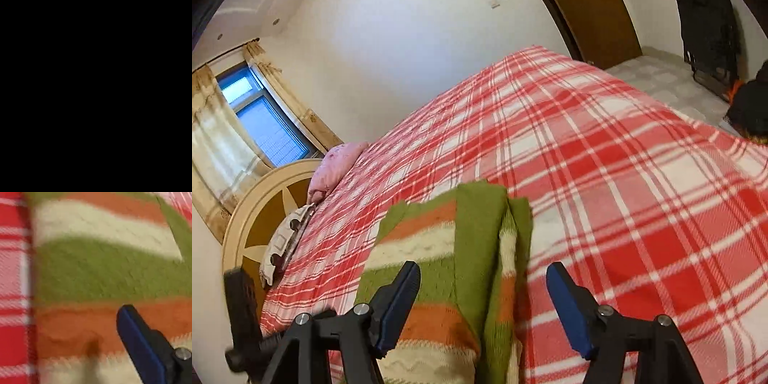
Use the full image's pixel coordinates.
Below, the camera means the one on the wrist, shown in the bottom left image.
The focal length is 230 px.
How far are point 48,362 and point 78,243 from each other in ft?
0.30

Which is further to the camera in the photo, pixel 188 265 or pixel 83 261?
pixel 188 265

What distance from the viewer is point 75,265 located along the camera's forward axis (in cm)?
16.4

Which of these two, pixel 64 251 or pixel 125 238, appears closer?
pixel 64 251

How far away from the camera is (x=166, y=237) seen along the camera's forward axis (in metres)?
0.24

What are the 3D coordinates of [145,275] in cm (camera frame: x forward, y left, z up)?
(19.6, -4.4, 1.0)

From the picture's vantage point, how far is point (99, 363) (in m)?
0.14

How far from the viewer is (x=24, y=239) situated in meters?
0.20

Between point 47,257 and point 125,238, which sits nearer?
point 47,257

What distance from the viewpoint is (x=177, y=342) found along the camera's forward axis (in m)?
0.18

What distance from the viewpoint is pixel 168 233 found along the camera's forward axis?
0.818ft

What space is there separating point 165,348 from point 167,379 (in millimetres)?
17

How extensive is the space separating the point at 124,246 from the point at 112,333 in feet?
0.26

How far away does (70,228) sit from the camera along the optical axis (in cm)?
17.5

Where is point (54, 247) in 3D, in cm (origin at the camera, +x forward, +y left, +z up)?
(16.7, 3.2, 3.0)

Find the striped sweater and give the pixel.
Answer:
[106,274]

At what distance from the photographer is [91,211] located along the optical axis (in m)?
0.20

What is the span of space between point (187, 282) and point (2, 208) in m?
0.21
